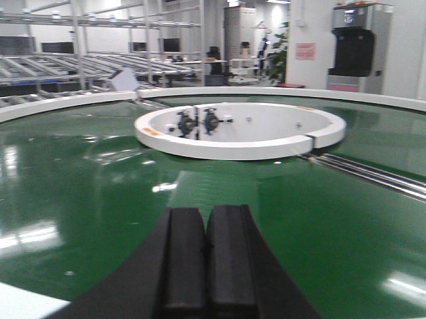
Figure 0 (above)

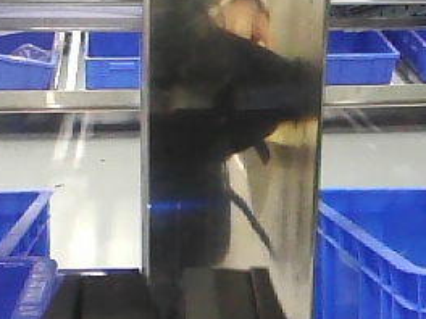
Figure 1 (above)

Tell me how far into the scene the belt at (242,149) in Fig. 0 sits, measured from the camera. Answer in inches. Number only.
28.3

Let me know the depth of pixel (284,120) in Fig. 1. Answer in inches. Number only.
7.7

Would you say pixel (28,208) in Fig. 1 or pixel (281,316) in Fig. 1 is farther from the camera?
pixel (28,208) in Fig. 1

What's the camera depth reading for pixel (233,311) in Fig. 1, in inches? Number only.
4.1

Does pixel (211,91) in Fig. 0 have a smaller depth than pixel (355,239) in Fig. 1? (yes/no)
no

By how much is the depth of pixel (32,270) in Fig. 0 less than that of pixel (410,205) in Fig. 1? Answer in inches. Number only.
22.0

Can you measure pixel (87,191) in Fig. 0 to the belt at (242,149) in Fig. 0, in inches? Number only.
12.9

